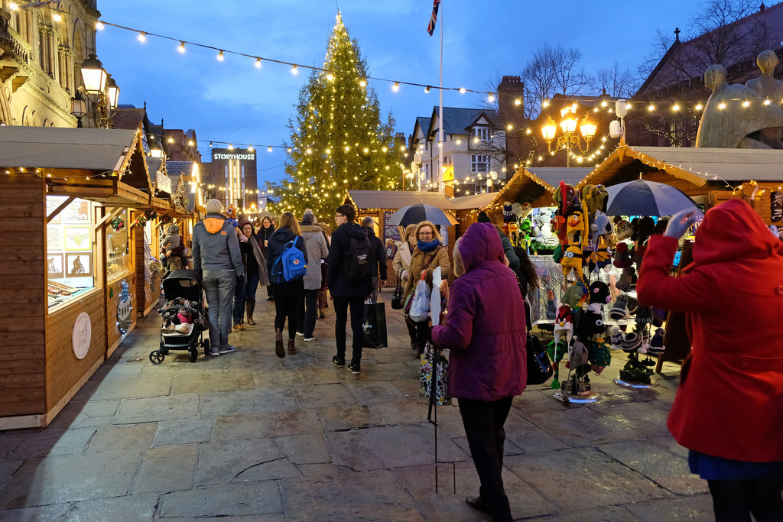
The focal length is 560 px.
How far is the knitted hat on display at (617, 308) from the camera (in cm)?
664.5
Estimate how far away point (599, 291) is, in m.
5.59
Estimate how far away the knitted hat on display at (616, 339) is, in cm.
641.4
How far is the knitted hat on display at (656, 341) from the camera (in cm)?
710.5
